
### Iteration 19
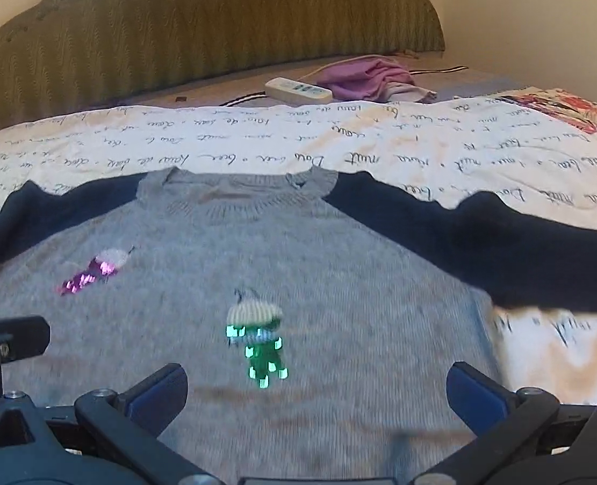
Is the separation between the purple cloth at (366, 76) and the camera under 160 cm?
Yep
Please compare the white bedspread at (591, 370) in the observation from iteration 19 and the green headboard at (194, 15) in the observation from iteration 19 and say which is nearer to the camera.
The white bedspread
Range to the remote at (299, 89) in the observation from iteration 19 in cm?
Approx. 86.3 cm

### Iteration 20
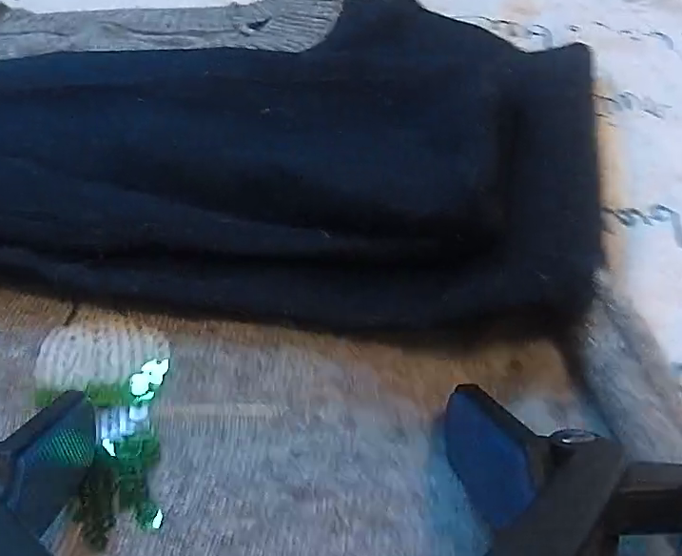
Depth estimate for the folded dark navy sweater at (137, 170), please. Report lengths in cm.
Approx. 19.8 cm
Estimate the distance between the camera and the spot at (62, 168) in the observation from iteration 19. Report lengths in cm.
Approx. 47.5 cm
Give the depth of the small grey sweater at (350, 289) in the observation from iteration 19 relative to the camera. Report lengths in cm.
Approx. 25.8 cm
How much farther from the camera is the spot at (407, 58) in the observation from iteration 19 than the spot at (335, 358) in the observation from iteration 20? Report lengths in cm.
140.3 cm
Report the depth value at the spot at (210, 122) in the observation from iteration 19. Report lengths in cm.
Approx. 57.6 cm
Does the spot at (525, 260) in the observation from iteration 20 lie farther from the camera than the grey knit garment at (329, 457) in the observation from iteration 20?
Yep
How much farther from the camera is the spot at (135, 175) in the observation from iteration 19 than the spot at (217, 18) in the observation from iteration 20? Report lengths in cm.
12.1 cm
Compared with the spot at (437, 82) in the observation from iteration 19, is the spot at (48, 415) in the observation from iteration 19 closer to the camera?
Yep
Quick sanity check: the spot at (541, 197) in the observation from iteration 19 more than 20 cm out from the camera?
Yep
